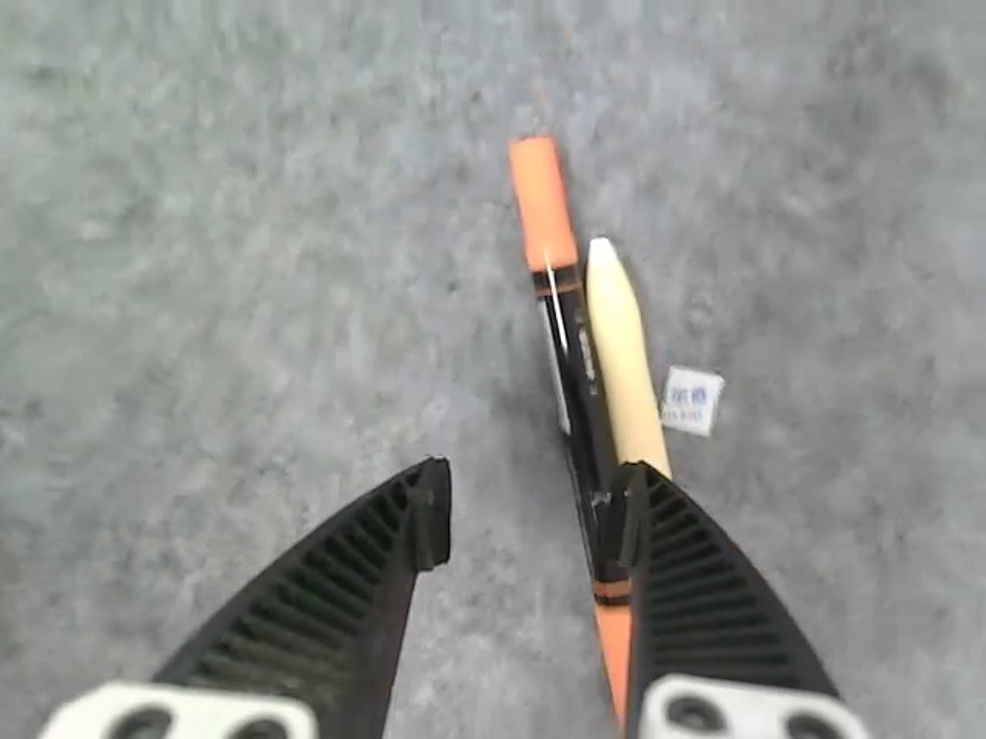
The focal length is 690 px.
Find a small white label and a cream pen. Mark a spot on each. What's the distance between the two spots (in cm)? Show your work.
Small white label: pixel (692, 397), depth ≈ 15.9 cm
Cream pen: pixel (624, 362), depth ≈ 14.7 cm
Difference in the image plane ≈ 1.9 cm
Depth difference = 15.9 - 14.7 = 1.2 cm
Total distance = sqrt(difference in the image plane^2 + depth difference^2) = sqrt(1.9^2 + 1.2^2) = 2.2 cm
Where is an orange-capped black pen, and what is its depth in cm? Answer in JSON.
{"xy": [563, 354], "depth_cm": 14.7}
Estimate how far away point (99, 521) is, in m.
0.145
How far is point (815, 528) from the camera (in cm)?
16.8
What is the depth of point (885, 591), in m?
0.172
